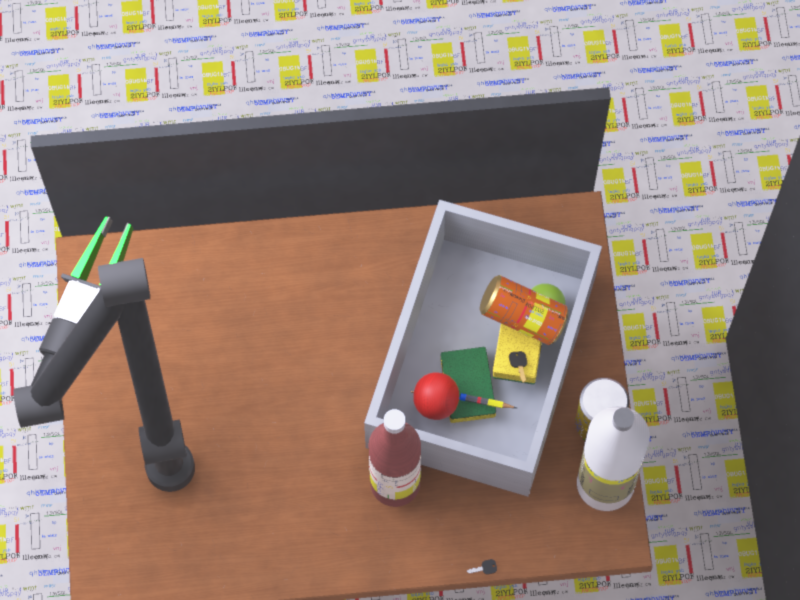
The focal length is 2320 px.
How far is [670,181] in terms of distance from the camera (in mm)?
4567

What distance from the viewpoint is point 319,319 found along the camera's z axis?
363.3 centimetres

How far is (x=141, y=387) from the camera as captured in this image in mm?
3285

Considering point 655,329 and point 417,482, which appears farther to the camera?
point 655,329

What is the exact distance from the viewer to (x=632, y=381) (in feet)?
14.48

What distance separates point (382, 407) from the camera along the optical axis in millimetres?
3496

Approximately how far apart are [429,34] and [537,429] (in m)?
1.45

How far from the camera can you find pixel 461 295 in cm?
364.4

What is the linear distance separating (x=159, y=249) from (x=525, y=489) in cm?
70.2

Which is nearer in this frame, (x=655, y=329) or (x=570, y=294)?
(x=570, y=294)

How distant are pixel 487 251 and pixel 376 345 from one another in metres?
0.23

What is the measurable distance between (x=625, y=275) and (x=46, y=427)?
114.8 cm

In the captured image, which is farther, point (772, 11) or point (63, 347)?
point (772, 11)

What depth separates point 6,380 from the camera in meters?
4.42

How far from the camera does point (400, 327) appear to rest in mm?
3499

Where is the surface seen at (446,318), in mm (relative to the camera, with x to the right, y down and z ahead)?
(73, 29, 3630)

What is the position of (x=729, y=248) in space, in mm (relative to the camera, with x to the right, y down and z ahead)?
(642, -100, 4514)
